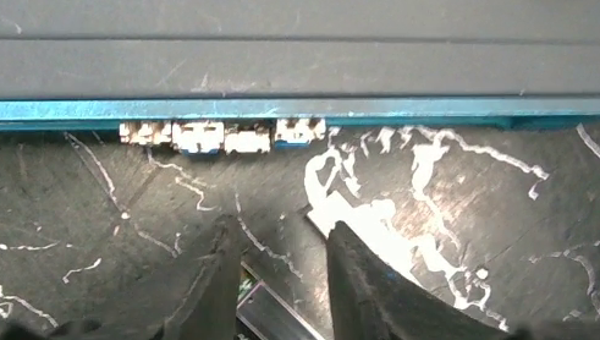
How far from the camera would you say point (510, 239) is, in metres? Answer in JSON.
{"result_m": 0.196}
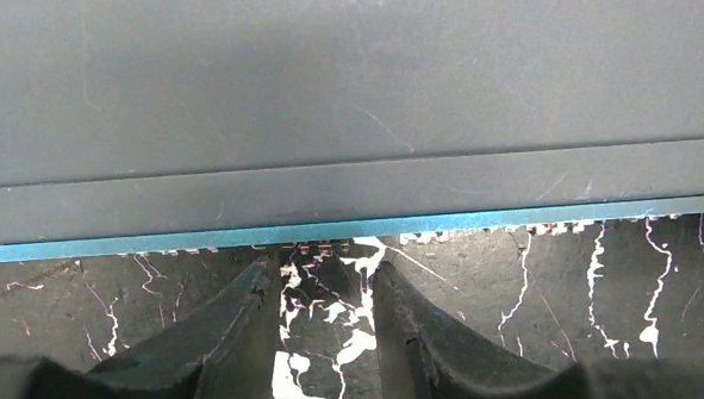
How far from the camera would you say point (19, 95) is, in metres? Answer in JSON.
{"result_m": 0.123}
